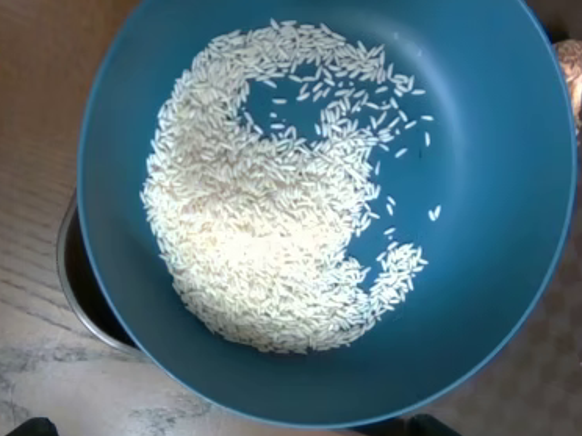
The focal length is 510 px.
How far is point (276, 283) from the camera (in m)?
0.245
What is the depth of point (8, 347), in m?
0.249
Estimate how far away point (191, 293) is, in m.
0.239
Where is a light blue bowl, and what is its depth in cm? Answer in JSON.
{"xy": [496, 169], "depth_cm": 23.2}
